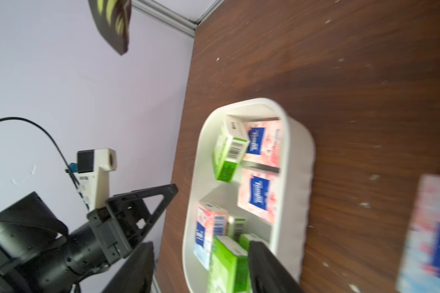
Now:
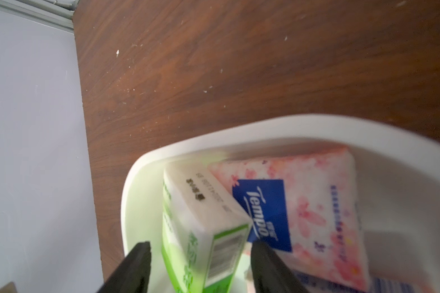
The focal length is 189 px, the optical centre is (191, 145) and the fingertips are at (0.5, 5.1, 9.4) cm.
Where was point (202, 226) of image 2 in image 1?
[230, 135]
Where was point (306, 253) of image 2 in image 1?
[264, 154]
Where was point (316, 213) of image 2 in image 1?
[270, 139]
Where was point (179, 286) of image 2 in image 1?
[215, 163]
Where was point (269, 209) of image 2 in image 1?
[258, 138]
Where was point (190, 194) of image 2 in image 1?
[230, 126]
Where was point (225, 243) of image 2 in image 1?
[237, 144]
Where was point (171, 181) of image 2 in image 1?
[223, 121]
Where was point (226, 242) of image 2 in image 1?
[237, 144]
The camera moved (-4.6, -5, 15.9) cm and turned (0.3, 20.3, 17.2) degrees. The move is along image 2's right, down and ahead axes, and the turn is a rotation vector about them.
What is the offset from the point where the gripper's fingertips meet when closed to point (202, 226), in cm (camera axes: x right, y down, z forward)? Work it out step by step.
Match in image 1: (230, 135)
Lens distortion: small
Corrected for the turn = (230, 135) rotated by (-0.3, -20.3, -17.2) degrees = (159, 135)
Disparity in y = 135 - 226 = -91 px
Pixels from centre = 135 - 145 = -10 px
Depth = (focal length * move down - pixels from centre * move ahead) / disparity = (189 * (-5) - (-10) * 15.9) / (-91) = (-945 - (-159)) / (-91) = -786 / (-91) = 8.6 cm
Right of the camera ≈ 0.5 cm
Down from the camera ≈ 3.4 cm
From the fingertips = (right, down, depth) - fingertips = (0.5, 3.4, 8.6) - (0.5, 5.1, 9.4) = (0.0, -1.7, -0.8) cm
Would closing now pinch that exact spot? no
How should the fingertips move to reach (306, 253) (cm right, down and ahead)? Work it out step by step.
Match in image 1: (264, 154)
Lens distortion: small
Corrected for the turn = (264, 154) rotated by (-0.3, -20.3, -17.2) degrees = (194, 143)
Disparity in x = 194 - 306 = -112 px
Pixels from centre = 194 - 191 = 3 px
Depth = (focal length * move right - pixels from centre * move ahead) / disparity = (189 * (-4.6) - 3 * 15.9) / (-112) = (-869.4 - 47.7) / (-112) = -917.1 / (-112) = 8.2 cm
Right of the camera ≈ 5.0 cm
Down from the camera ≈ 4.4 cm
From the fingertips = (right, down, depth) - fingertips = (5.0, 4.4, 8.2) - (0.5, 5.1, 9.4) = (4.5, -0.7, -1.2) cm
Would closing now pinch that exact spot? maybe
